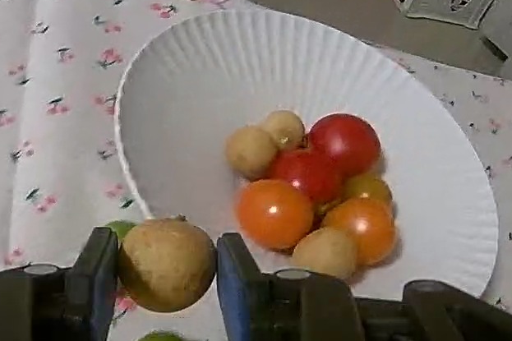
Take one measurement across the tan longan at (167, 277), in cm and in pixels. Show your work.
Actual span ≈ 2.4 cm
Endpoints: (167, 218), (167, 312)
Span in pixels = 312 − 218 = 94 px
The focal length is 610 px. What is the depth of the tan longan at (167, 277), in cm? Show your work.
Depth = focal length × actual span ÷ span in pixels = 610 × 2.4 ÷ 94 = 15.6 cm
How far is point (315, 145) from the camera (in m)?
0.32
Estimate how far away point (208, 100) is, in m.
0.33
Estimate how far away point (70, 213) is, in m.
0.28
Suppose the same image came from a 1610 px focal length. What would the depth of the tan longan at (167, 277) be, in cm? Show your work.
Depth = focal length × actual span ÷ span in pixels = 1610 × 2.4 ÷ 94 = 41.1 cm
